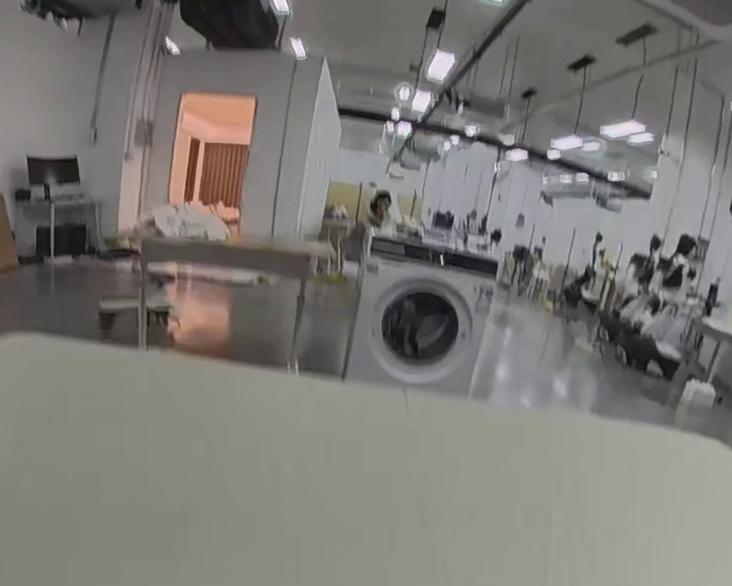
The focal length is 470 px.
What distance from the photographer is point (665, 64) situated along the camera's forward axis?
6219 mm

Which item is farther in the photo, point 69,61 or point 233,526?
point 69,61

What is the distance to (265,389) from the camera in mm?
899

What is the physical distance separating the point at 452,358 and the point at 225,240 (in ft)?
3.768

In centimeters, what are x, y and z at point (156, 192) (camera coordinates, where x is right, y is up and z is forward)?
(-307.6, 163.9, 667.2)

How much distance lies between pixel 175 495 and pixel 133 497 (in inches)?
2.12

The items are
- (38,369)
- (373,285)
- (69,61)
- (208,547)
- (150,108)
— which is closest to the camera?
(208,547)

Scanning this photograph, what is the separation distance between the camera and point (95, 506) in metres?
0.464

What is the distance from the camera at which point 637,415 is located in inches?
120.96

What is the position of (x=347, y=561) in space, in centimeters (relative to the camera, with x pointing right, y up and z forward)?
(-2.1, -29.2, 46.0)

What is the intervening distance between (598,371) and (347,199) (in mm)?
5156

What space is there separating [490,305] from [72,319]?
111.14 inches

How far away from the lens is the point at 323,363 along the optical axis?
2.891 m

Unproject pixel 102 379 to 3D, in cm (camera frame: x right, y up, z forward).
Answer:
(-50.7, -14.1, 81.0)

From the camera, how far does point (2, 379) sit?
0.728 m

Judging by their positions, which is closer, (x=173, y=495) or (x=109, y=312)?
(x=173, y=495)

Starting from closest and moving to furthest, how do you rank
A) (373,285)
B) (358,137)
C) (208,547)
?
1. (208,547)
2. (373,285)
3. (358,137)

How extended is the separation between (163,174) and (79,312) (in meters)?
4.032

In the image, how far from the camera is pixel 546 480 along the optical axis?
2.360ft

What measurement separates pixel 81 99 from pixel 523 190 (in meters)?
7.091

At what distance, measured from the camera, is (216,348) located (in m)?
2.844

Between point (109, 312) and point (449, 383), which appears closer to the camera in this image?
point (449, 383)

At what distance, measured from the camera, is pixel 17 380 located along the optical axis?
738 mm
